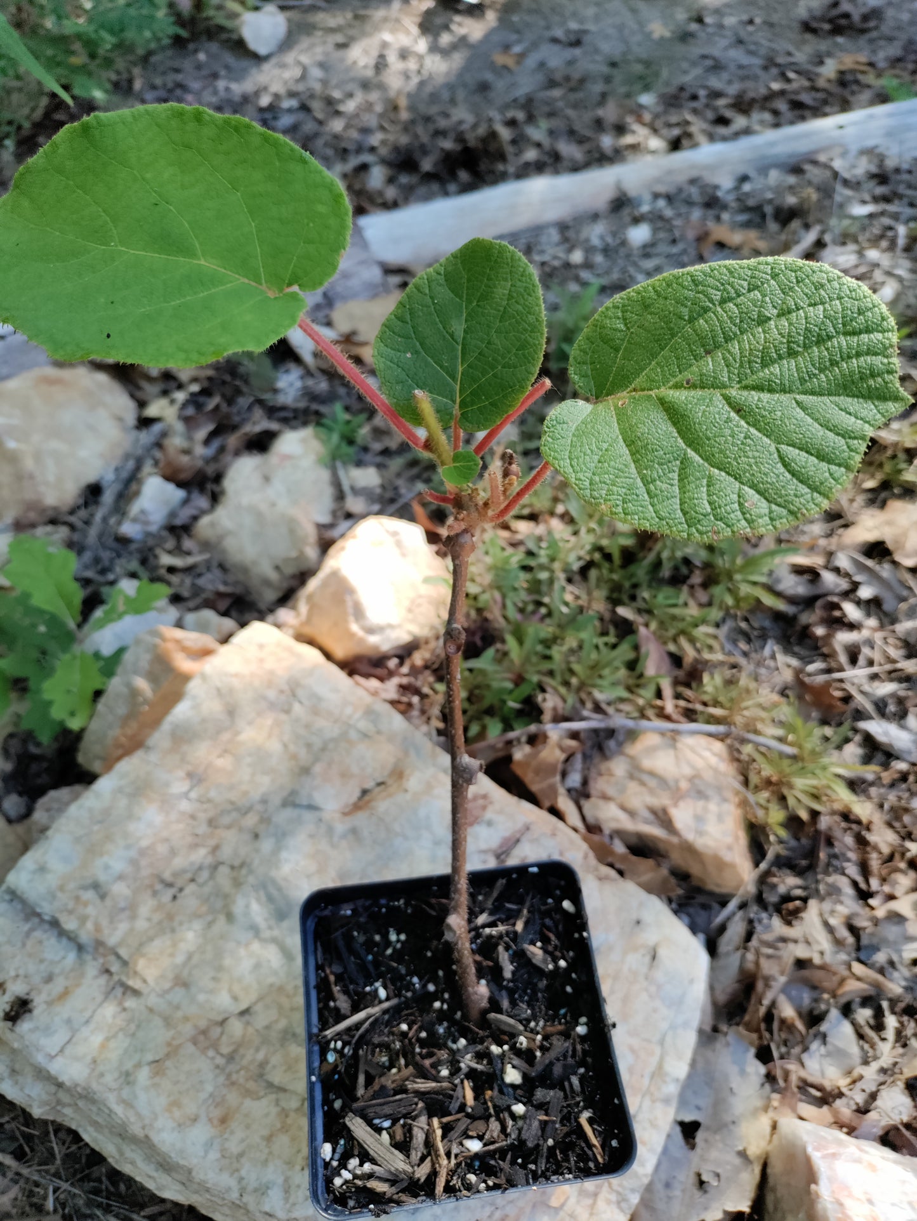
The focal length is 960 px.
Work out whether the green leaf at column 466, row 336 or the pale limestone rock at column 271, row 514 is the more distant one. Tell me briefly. Farther: the pale limestone rock
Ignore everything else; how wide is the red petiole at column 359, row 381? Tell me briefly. Maybe 0.003 meters.
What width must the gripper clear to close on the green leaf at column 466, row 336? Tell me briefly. Just about 0.042 meters.
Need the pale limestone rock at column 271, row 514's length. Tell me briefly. Estimated 0.108 meters.
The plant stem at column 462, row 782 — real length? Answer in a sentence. It comes to about 0.150 meters.
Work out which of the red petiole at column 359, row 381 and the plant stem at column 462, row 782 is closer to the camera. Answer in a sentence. That's the red petiole.
